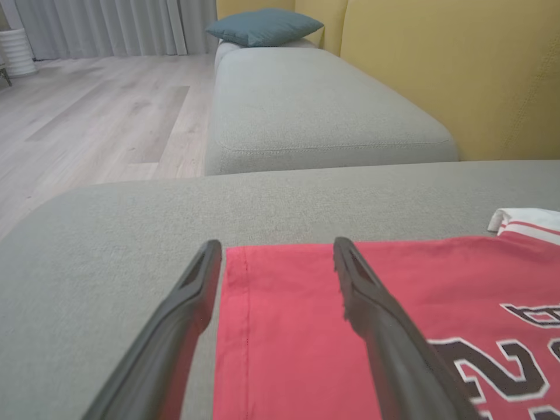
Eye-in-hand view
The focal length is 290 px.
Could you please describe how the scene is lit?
The scene is lit by soft, fairly even light without harsh shadows.
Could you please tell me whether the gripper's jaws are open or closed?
The gripper's jaws are open, with a gap between them.
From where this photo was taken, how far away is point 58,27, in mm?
approx. 2952mm
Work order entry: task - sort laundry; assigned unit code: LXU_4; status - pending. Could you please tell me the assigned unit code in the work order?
The assigned unit code is LXU_4.
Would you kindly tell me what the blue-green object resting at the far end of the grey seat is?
It is a cushion.
